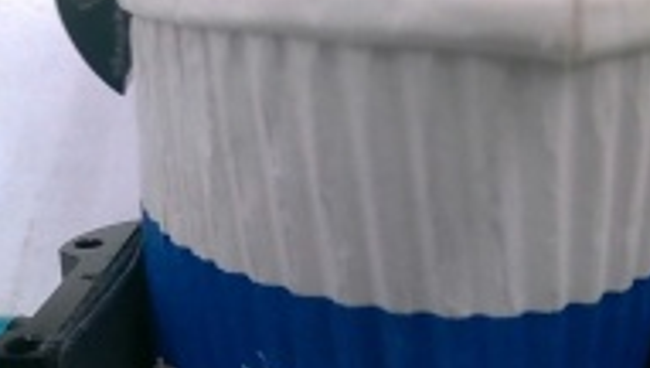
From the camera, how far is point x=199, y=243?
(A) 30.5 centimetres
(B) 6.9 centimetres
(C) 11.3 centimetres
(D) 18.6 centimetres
B
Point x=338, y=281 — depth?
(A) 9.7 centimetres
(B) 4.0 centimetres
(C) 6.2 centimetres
C
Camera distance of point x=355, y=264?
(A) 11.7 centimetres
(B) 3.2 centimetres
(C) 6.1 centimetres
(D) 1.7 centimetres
C
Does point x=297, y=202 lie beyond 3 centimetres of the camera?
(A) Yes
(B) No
A
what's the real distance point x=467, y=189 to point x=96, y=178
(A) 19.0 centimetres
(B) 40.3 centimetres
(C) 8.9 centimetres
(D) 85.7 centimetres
A
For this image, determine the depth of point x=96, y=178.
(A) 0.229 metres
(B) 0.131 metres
A
